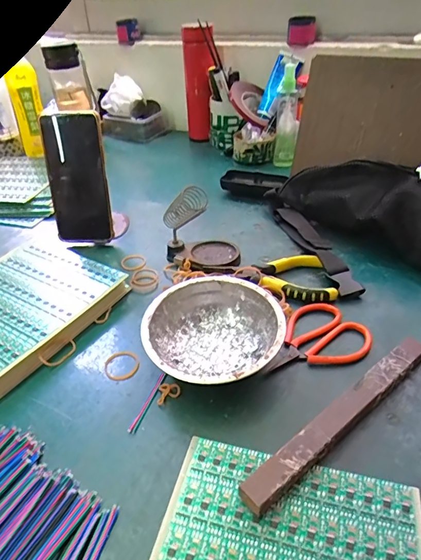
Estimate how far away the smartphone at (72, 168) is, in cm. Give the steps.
Edge pixels: (68, 112), (85, 242)
True span across the line of sight ≈ 17.4 cm
Span in the image = √((85 − 68)² + (242 − 112)²) = 131 px
Focal length ≈ 400 px
Depth = focal length × true span ÷ span in the image = 400 × 17.4 ÷ 131 = 53.1 cm
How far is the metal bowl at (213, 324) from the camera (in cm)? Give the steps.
Edge pixels: (140, 330), (286, 330)
True span across the line of sight ≈ 13.8 cm
Span in the image = 286 − 140 = 146 px
Depth = focal length × true span ÷ span in the image = 400 × 13.8 ÷ 146 = 37.8 cm
